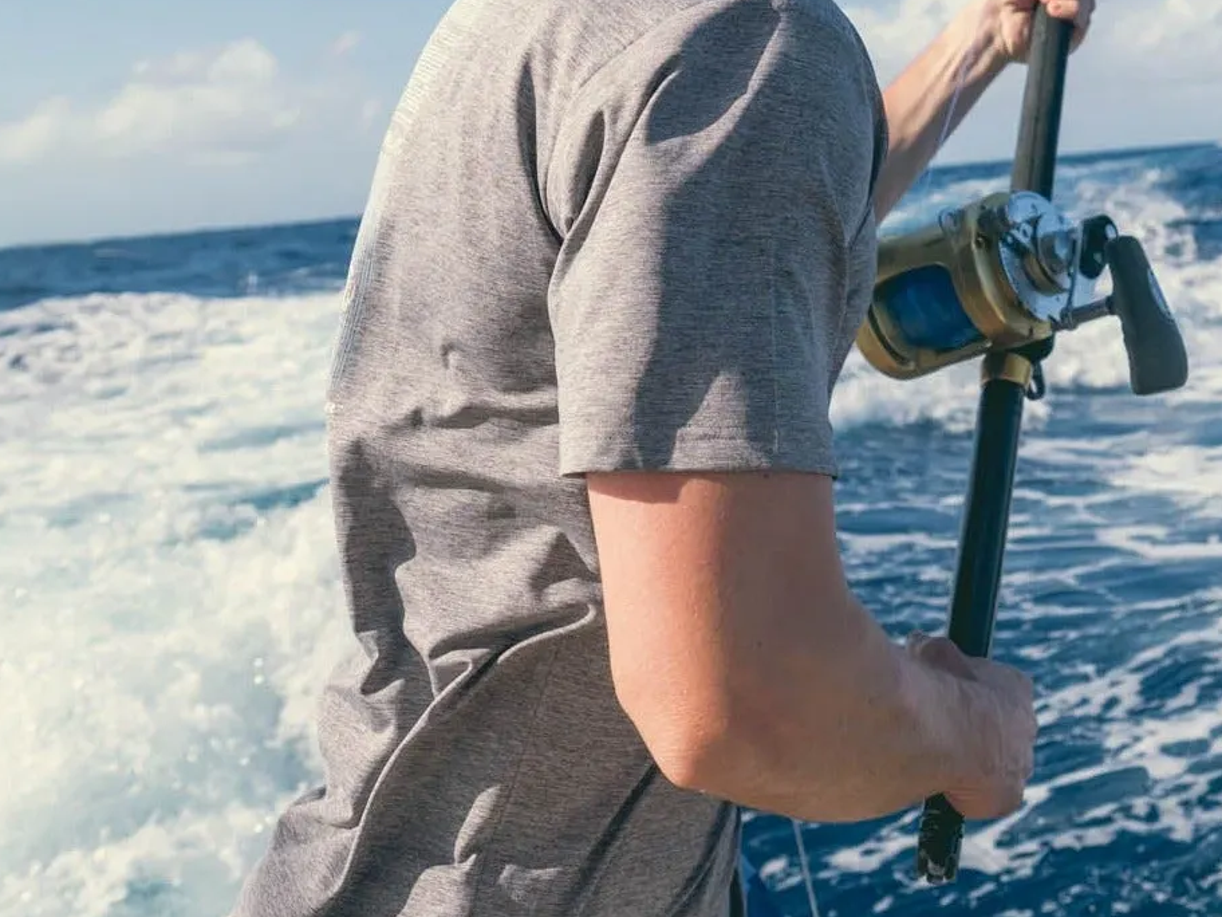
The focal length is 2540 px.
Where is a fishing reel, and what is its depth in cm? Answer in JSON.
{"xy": [1014, 291], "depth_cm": 179.5}
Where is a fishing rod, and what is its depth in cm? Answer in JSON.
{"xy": [1017, 259], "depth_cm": 179.4}
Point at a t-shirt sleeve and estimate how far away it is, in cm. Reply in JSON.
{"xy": [710, 244], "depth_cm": 123.9}
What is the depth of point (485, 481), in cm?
136.9
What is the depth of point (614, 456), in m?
1.240
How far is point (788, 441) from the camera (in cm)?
124.9
